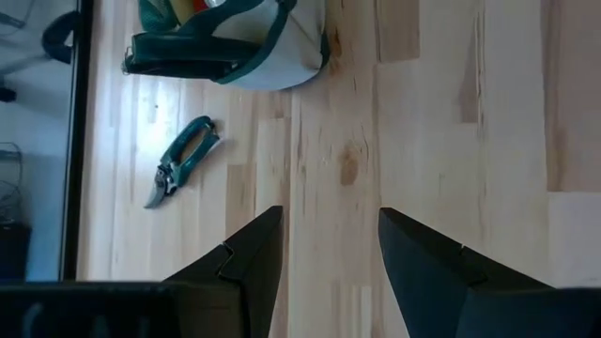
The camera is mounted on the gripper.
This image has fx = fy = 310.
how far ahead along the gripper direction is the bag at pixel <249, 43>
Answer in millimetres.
149 mm

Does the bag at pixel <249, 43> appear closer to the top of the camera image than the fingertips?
yes

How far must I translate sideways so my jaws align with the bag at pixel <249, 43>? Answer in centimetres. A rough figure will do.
left 5 cm

